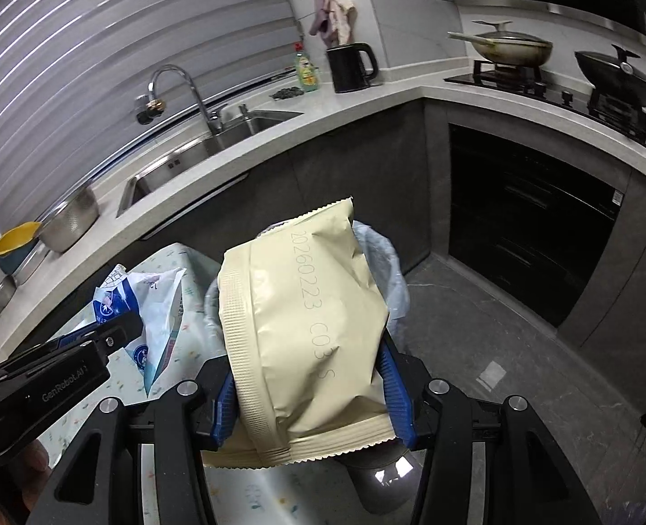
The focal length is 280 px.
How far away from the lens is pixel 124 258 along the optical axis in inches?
20.20

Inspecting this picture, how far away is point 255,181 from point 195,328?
16.06 inches

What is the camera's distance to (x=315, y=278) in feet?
0.332

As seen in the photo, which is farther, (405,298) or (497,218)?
(497,218)

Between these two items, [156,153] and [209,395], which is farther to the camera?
[156,153]

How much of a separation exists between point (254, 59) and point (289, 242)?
1.228m

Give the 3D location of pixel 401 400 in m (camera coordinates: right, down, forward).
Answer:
(0.024, 0.041, 0.074)

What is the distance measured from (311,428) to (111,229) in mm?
655

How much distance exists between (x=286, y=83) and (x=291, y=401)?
4.168 ft

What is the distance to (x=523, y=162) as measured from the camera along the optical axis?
0.596 m

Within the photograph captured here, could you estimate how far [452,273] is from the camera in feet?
3.789

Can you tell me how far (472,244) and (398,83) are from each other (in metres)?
0.658

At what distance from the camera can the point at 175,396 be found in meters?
0.066

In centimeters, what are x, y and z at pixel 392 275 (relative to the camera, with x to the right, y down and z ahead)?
(7.4, 1.4, 29.2)

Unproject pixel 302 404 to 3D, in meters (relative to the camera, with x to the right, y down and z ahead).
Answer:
(-0.007, 0.047, 0.084)

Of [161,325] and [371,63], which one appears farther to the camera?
[371,63]

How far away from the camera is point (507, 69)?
2.101 ft

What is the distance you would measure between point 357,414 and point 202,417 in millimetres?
52

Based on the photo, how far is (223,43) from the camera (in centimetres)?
83.1

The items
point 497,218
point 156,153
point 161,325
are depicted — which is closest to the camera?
point 161,325

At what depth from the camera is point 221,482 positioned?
175 mm

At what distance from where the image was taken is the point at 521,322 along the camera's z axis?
0.894m

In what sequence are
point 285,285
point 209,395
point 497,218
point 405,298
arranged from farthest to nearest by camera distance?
1. point 497,218
2. point 405,298
3. point 285,285
4. point 209,395
